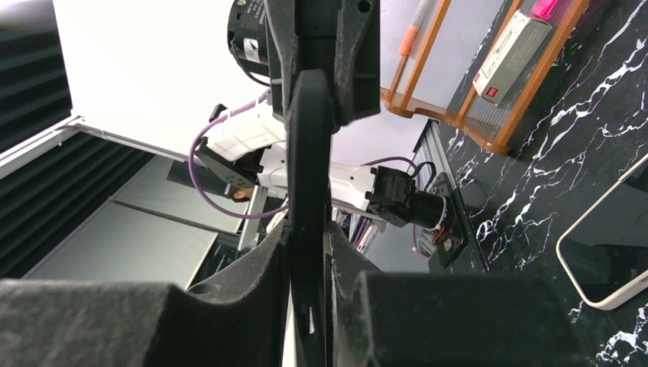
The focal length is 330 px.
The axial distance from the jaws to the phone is 48mm.
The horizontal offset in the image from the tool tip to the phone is 234mm right.
